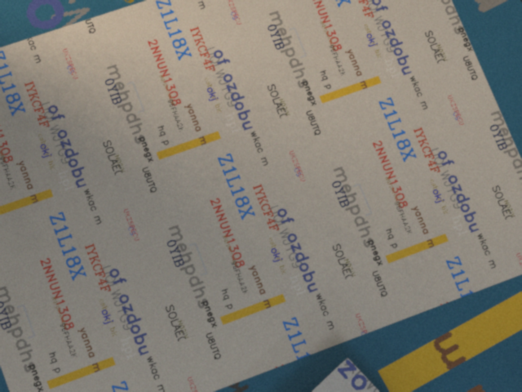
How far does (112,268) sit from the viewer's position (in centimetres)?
77.5

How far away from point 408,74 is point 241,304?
15.7cm

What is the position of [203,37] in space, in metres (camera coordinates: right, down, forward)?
(-0.031, -0.085, 0.812)

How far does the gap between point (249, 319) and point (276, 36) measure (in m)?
0.156

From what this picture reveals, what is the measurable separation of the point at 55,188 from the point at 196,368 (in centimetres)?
11.9

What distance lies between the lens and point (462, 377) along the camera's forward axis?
0.780 meters

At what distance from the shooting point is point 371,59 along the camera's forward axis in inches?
32.26

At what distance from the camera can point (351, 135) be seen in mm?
807

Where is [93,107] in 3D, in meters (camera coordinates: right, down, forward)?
(-0.089, -0.047, 0.795)

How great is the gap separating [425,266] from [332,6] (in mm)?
152

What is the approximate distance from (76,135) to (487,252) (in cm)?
22.6

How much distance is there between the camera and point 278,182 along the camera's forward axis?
2.611 ft

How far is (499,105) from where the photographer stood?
821 millimetres

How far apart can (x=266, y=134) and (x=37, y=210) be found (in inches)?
5.02

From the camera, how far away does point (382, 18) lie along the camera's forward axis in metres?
0.826

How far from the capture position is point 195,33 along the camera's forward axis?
2.664ft

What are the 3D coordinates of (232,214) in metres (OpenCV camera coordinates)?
(-0.015, 0.010, 0.789)

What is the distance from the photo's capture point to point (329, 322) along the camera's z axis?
780 mm
